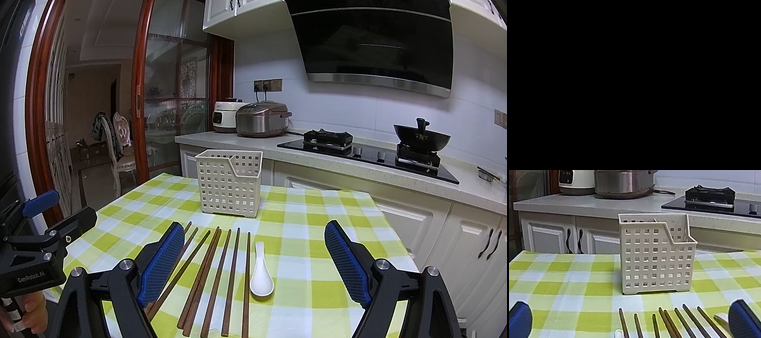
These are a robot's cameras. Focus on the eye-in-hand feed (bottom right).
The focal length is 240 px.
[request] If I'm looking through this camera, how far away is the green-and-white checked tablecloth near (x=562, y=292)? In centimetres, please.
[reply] About 47.2 centimeters.
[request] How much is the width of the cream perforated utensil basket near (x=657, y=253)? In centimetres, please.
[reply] About 14.4 centimeters.
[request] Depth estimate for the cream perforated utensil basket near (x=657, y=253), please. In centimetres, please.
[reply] About 44.2 centimeters.
